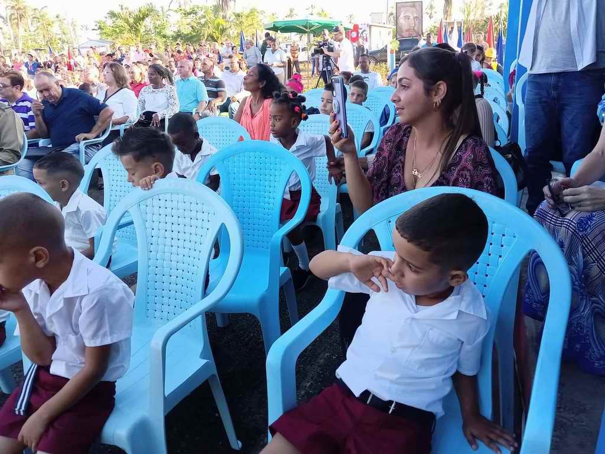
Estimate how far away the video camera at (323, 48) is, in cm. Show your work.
Edges: (313, 48), (334, 48)
Physical size ≈ 29.7 cm
Size in pixels = 334 − 313 = 21 px
Focal length ≈ 460 px
Depth = focal length × physical size ÷ size in pixels = 460 × 29.7 ÷ 21 = 650.6 cm
